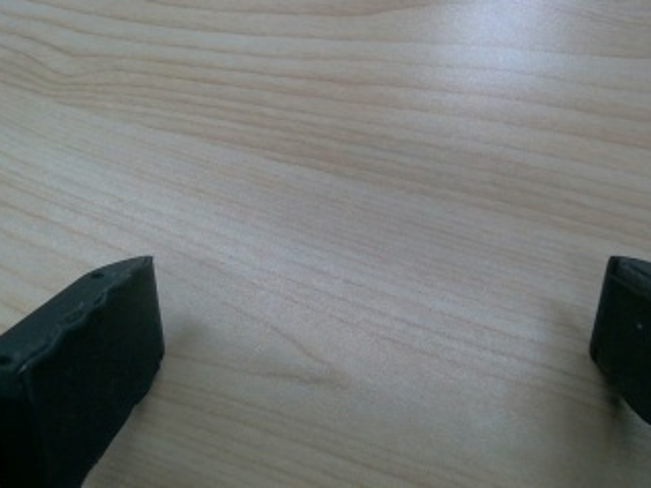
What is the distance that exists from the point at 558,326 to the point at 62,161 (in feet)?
0.44

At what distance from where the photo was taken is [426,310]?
10.0cm

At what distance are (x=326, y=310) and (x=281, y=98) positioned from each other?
0.216ft

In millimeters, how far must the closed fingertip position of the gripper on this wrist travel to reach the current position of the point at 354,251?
8

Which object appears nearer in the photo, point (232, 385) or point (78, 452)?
point (78, 452)

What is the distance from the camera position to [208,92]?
0.434 ft

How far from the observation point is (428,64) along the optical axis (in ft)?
0.44

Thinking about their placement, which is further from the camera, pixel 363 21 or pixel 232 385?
pixel 363 21

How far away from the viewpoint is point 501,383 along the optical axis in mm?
93

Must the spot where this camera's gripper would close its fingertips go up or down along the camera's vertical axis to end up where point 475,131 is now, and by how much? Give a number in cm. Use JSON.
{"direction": "up", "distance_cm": 3.8}

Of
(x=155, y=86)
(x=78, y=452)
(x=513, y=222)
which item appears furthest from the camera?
(x=155, y=86)

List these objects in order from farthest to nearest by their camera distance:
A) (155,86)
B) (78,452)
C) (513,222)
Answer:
1. (155,86)
2. (513,222)
3. (78,452)

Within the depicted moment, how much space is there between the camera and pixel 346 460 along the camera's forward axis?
0.09 metres

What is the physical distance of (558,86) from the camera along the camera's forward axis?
12.9 centimetres

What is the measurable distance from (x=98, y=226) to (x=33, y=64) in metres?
0.07

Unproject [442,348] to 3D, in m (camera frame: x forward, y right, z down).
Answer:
(0.096, 0.026, 0.023)

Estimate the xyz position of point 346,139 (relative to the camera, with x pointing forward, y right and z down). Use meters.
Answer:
(0.123, 0.006, -0.029)

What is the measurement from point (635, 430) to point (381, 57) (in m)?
0.12

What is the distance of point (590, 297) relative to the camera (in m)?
0.10

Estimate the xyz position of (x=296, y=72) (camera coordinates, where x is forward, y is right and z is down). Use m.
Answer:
(0.135, -0.009, -0.052)

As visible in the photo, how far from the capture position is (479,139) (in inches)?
4.78

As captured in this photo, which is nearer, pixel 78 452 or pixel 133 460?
pixel 78 452

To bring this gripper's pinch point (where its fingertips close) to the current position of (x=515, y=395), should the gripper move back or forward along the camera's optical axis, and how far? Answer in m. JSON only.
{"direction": "back", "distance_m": 0.021}

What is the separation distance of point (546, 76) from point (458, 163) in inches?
1.76

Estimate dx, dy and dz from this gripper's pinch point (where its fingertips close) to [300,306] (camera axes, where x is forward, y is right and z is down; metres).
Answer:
(-0.010, -0.018, 0.008)

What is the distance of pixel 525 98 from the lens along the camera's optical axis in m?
0.13

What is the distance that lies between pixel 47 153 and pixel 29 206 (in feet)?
0.06
